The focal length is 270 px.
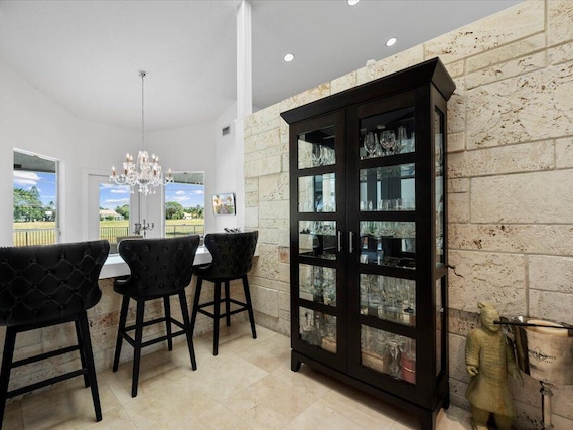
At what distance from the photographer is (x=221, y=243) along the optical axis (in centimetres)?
235

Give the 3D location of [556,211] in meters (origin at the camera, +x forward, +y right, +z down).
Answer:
(1.42, 1.38, -0.02)

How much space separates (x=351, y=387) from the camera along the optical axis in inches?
77.0

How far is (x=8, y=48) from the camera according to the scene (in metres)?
3.38

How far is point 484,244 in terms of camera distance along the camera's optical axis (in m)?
1.63

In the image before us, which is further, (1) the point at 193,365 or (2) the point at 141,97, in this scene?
(2) the point at 141,97

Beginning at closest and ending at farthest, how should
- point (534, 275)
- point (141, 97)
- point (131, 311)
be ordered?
point (534, 275), point (131, 311), point (141, 97)

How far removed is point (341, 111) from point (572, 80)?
1.14 metres

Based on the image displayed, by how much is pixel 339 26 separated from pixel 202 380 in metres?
3.99

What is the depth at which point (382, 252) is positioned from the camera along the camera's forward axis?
5.83 feet

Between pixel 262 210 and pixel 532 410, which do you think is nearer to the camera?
pixel 532 410

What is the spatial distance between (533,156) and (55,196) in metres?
6.57

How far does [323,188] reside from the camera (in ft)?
6.77

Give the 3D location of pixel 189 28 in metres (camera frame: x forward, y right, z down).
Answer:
(3.21, -1.14, -2.19)

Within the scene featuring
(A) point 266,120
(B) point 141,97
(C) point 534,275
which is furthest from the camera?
(B) point 141,97

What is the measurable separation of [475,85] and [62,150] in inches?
243

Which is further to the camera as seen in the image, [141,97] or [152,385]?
[141,97]

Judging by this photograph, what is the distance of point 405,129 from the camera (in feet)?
5.37

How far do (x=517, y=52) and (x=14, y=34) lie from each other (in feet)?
15.8

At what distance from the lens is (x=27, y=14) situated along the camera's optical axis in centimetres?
283

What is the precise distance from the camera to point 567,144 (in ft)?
4.54

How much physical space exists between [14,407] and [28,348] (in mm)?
334

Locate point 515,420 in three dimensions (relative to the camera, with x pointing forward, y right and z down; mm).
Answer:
(1551, 1276, 1148)
